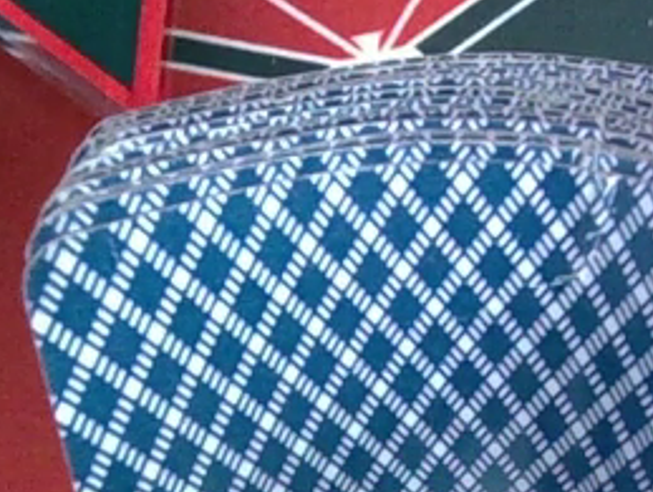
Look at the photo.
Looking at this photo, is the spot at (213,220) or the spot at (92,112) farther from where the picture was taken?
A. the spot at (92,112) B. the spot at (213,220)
A
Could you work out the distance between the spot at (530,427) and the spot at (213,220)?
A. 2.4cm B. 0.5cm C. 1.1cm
A
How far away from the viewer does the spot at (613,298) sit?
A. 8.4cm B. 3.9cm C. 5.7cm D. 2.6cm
C
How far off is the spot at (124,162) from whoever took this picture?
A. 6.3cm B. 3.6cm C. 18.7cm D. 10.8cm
A
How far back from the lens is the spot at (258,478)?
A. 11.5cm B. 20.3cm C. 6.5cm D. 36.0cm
C
